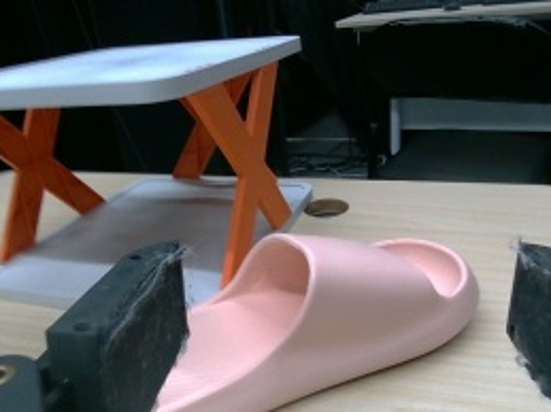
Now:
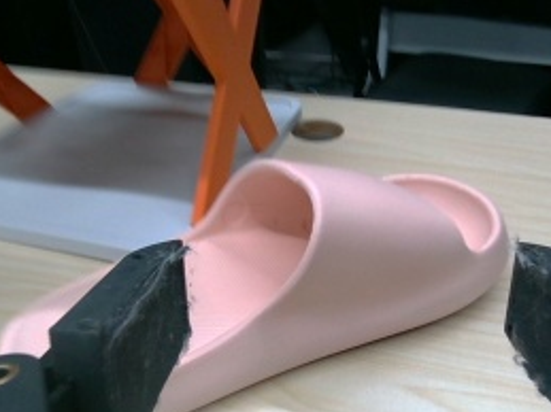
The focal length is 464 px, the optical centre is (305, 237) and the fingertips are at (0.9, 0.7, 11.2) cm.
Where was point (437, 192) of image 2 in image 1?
[416, 252]
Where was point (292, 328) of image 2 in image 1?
[299, 363]
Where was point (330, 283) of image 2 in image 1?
[326, 326]
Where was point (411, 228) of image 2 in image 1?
[389, 280]
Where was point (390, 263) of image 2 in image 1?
[373, 308]
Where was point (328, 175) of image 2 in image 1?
[324, 243]
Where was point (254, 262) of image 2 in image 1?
[269, 315]
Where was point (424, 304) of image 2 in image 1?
[407, 342]
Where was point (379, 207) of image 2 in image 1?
[363, 265]
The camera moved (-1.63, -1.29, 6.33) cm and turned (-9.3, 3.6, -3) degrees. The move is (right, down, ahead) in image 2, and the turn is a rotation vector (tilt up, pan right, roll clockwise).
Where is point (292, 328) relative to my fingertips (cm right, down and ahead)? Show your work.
Match in image 1: (299, 363)
Lens distortion: small
With the camera's turn undone = (299, 363) rotated by (9.3, -3.6, 3) degrees = (266, 284)
Parallax in y = 284 − 328 = -44 px
Pixels from centre = 284 − 237 = 47 px
Depth = (focal length × move down − pixels from centre × move ahead) / parallax = (464 × (-1.29) − 47 × 6.33) / (-44) = (-598.56 − 297.51) / (-44) = -896.07 / (-44) = 20.4 cm
Right of the camera = (x − centre x) × depth / focal length = (292 − 305) × 20.4 / 464 = -0.6 cm
Down from the camera = (y − centre y) × depth / focal length = (328 − 237) × 20.4 / 464 = 4.0 cm
Offset = (right, down, depth) − fingertips = (-0.6, 4.0, 20.4) − (0.9, 0.7, 11.2) = (-1.5, 3.3, 9.2) cm
Would closing now pinch that exact spot? no
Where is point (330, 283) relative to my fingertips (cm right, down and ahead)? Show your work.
Match in image 1: (326, 326)
Lens distortion: small
With the camera's turn undone = (326, 326) rotated by (9.3, -3.6, 3) degrees = (294, 250)
Parallax in x = 294 − 330 = -36 px
Pixels from centre = 294 − 305 = -11 px
Depth = (focal length × move right − pixels from centre × move ahead) / parallax = (464 × (-1.63) − (-11) × 6.33) / (-36) = (-756.32 − (-69.63)) / (-36) = -686.69 / (-36) = 19.1 cm
Right of the camera = (x − centre x) × depth / focal length = (330 − 305) × 19.1 / 464 = 1.0 cm
Down from the camera = (y − centre y) × depth / focal length = (283 − 237) × 19.1 / 464 = 1.9 cm
Offset = (right, down, depth) − fingertips = (1.0, 1.9, 19.1) − (0.9, 0.7, 11.2) = (0.1, 1.2, 7.9) cm
Would closing now pinch that exact spot? no
